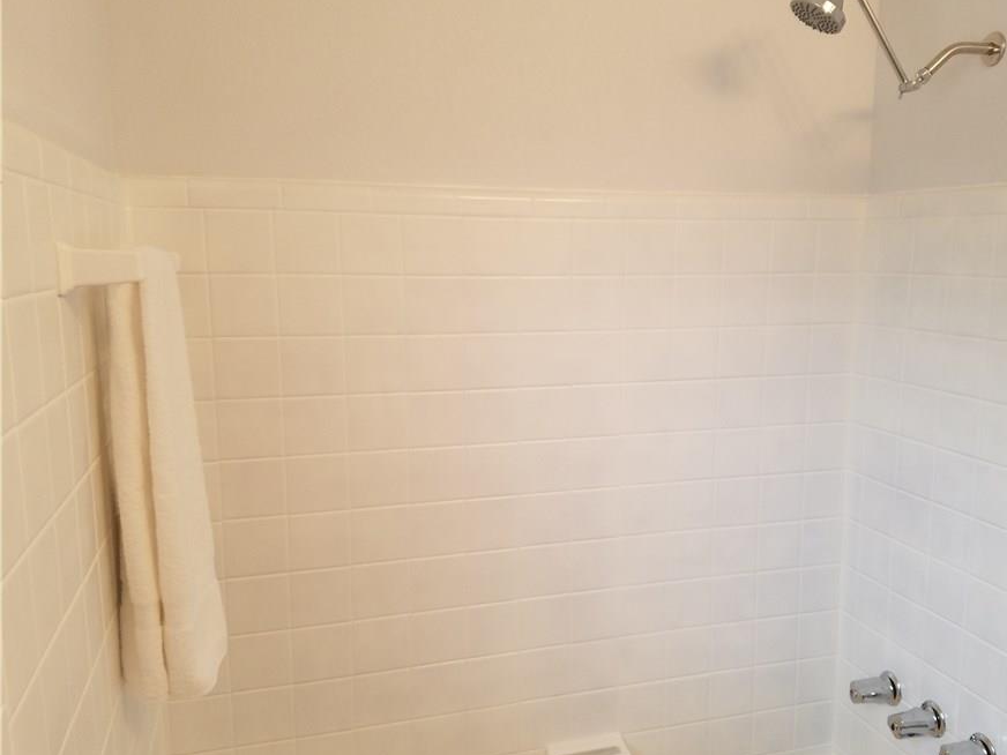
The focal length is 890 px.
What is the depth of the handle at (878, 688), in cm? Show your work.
Edges: (848, 689), (901, 689)
True span ≈ 11.4 cm
Span in the image = 901 - 848 = 53 px
Distance = focal length · true span / span in the image = 890 · 11.4 / 53 = 191.4 cm
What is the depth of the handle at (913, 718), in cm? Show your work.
Edges: (887, 721), (946, 719)
True span ≈ 11.8 cm
Span in the image = √((946 - 887)² + (721 - 719)²) = 59 px
Distance = focal length · true span / span in the image = 890 · 11.8 / 59 = 178.0 cm
